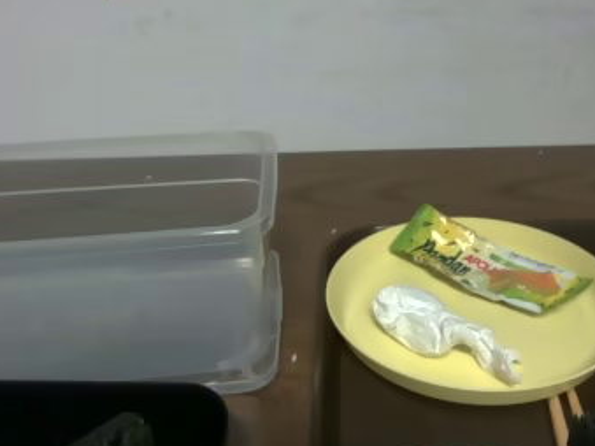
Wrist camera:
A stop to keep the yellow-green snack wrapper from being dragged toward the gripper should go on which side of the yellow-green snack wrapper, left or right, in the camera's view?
left
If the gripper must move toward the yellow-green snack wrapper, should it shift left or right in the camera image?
right
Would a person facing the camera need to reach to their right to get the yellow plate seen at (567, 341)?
no
